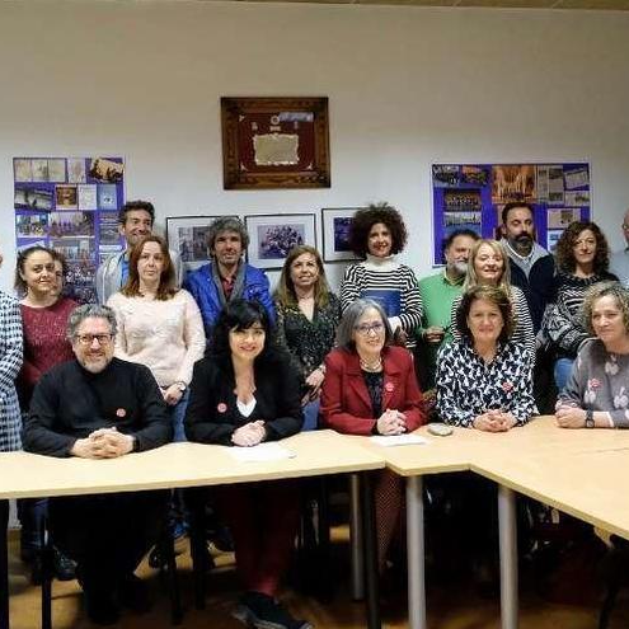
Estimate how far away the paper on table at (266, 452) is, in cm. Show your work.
Edge pixels: (230, 453), (293, 451)
Physical span ≈ 22.7 cm
Span in the image = √((293 − 230)² + (453 − 451)²) = 63 px
Focal length ≈ 780 px
Depth = focal length × physical span ÷ span in the image = 780 × 22.7 ÷ 63 = 281.0 cm
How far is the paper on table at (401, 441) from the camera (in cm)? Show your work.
Edge pixels: (372, 441), (424, 439)
Physical span ≈ 20.3 cm
Span in the image = √((424 − 372)² + (441 − 439)²) = 52 px
Depth = focal length × physical span ÷ span in the image = 780 × 20.3 ÷ 52 = 304.5 cm
